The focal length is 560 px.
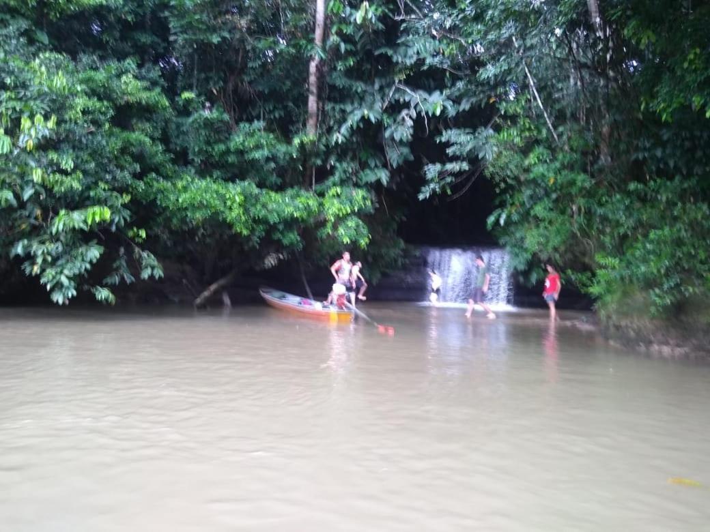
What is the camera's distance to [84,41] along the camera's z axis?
47.8 feet

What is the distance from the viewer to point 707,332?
8.89 metres

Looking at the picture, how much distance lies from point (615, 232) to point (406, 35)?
757cm

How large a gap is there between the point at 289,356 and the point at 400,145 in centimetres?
898

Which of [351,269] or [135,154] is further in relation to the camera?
[351,269]

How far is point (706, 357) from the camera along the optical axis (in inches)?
348

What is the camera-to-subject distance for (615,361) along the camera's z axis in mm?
8680

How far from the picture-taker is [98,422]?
4.89 m

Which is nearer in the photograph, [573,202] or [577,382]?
[577,382]

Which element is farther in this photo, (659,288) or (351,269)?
(351,269)

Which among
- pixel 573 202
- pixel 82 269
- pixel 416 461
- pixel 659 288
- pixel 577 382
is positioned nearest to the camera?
pixel 416 461

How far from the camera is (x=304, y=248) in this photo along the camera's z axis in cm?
1596

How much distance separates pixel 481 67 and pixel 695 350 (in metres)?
9.14

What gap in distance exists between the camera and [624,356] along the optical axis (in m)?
9.15

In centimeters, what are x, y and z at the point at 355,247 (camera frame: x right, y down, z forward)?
(1, -55, 1722)

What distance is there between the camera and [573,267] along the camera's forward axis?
587 inches

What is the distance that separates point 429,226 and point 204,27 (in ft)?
41.9

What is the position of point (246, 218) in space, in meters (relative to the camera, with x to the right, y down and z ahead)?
(-2.46, -1.08, 12.81)

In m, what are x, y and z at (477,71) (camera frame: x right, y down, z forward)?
(3.29, -5.23, 15.10)

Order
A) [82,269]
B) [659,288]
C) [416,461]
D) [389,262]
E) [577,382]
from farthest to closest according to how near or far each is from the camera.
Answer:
[389,262]
[82,269]
[659,288]
[577,382]
[416,461]

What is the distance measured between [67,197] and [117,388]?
241 inches

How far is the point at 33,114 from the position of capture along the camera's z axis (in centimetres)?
1023

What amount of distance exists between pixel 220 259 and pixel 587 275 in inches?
393
